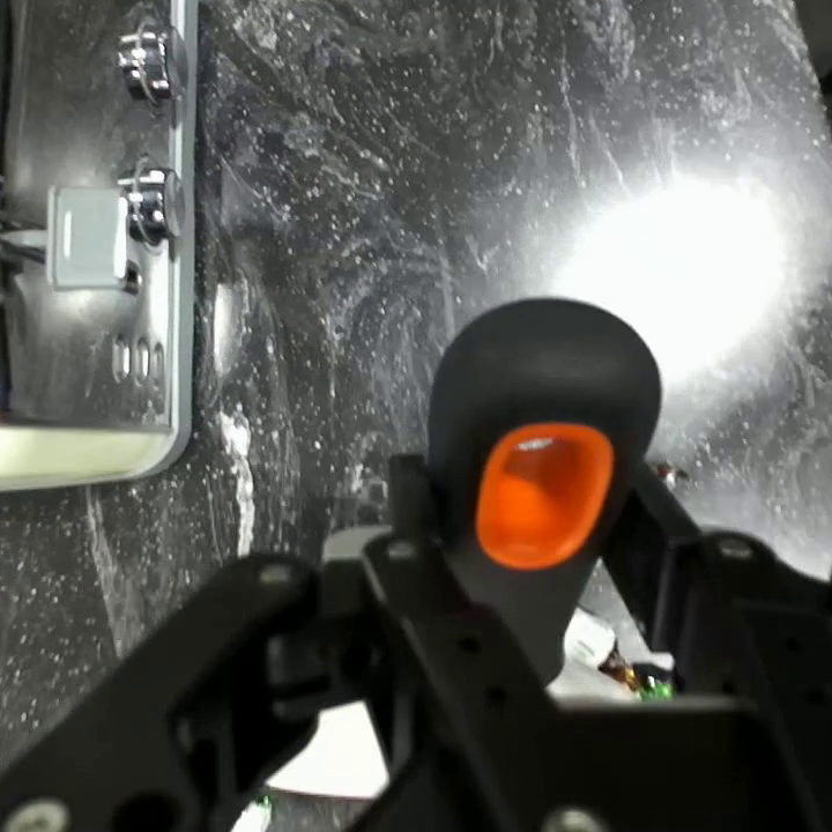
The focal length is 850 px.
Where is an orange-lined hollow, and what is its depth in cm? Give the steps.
Position in the image: (550, 463)
Edges: (482, 482), (601, 508)
Size in pixels = √((601 − 482)² + (508 − 482)²) = 122 px
Actual size ≈ 2.2 cm
Distance from the camera = focal length × actual size / size in pixels = 850 × 2.2 / 122 = 15.3 cm
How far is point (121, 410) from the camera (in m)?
0.312
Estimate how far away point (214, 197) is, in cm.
39.0
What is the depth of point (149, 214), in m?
0.336
